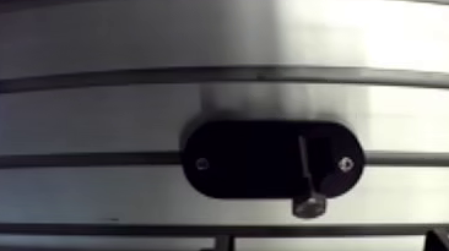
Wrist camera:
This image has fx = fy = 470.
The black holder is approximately 0.045 m in width.
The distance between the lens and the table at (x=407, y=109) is 0.260 m.
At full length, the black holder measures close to 0.103 m.
